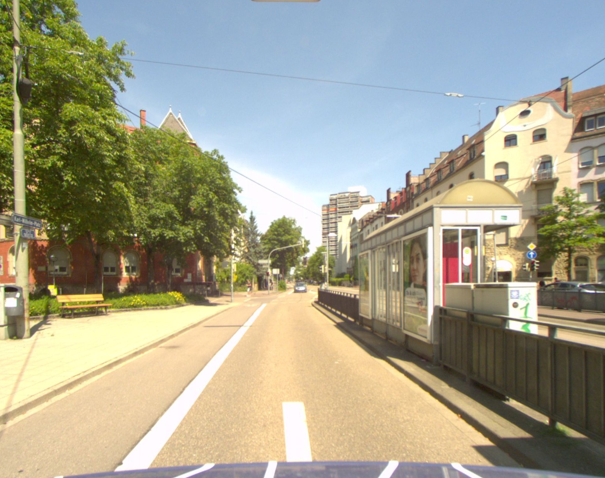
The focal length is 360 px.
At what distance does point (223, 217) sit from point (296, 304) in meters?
7.92

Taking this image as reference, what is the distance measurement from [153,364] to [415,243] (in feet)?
18.4

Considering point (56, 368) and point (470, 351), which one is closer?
point (470, 351)

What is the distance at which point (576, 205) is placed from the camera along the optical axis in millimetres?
37609

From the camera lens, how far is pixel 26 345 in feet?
25.6

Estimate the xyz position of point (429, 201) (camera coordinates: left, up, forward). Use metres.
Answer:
(-18.68, 5.19, 56.57)

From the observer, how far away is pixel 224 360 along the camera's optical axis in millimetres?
7158

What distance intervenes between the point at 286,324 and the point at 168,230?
36.2 feet

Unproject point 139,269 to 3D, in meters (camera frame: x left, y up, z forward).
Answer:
(16.89, -3.16, 35.42)

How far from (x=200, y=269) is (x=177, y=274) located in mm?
4120

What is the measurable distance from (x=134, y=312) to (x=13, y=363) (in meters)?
9.56

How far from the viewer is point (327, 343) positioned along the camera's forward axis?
903cm

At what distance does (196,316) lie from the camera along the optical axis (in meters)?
15.4

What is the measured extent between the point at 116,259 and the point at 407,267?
34.2 m

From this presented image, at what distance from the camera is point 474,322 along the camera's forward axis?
15.6 ft

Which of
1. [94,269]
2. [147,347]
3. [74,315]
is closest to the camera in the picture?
[147,347]

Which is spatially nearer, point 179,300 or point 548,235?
point 179,300

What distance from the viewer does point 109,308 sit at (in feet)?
48.6

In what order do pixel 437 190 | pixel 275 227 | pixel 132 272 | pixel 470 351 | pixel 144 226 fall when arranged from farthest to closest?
pixel 275 227
pixel 437 190
pixel 132 272
pixel 144 226
pixel 470 351

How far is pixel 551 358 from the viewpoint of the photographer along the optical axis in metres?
3.26

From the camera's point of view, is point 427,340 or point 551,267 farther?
point 551,267

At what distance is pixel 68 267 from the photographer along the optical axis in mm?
30778

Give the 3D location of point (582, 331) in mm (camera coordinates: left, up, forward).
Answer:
(-8693, -2948, 11707)
